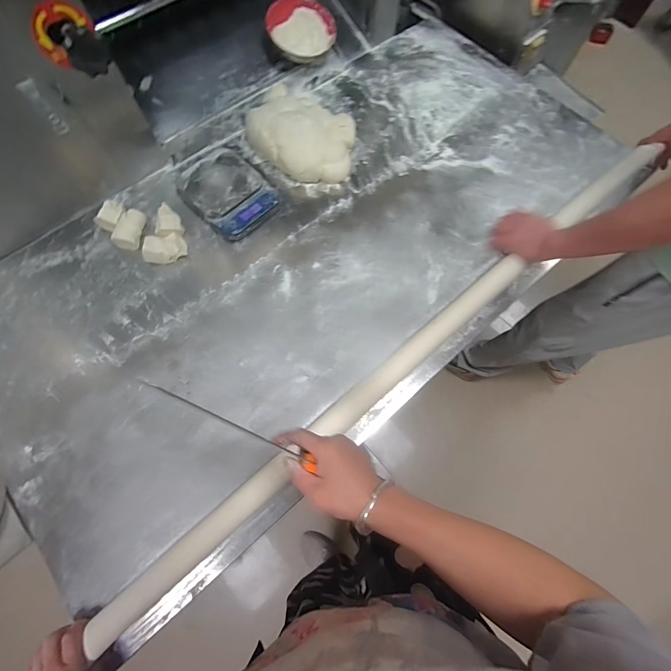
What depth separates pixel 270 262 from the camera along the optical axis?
0.716 meters

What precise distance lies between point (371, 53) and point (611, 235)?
83.8 cm

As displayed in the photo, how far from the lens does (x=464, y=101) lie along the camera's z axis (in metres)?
0.891

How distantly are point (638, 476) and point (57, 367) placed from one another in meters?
1.859

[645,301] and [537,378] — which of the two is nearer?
[645,301]

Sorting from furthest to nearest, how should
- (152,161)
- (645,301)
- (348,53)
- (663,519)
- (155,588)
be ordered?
(663,519)
(348,53)
(152,161)
(645,301)
(155,588)

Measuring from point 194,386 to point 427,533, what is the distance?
46.8cm

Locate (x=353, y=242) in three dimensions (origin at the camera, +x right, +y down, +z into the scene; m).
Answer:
(0.039, -0.201, 0.730)

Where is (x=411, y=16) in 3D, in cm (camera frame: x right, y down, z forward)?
(24.8, -104.3, 110.8)

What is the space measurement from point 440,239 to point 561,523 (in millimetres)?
1290

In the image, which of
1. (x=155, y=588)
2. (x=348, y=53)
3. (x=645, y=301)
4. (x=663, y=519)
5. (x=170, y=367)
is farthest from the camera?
(x=663, y=519)

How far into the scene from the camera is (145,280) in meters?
0.698

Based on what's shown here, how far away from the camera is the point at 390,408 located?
62.5 cm

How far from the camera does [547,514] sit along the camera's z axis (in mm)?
1349

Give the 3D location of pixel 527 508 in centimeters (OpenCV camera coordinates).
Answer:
(76.9, 69.4, 136.8)

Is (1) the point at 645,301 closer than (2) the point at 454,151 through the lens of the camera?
Yes

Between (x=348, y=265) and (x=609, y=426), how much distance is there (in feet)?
4.317

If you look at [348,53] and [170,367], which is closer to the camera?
[170,367]

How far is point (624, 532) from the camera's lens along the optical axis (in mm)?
1268

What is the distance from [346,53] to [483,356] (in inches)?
40.56

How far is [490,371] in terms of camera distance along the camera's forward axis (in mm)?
1232

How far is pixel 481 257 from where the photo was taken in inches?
28.48

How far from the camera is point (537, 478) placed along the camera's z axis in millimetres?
1380
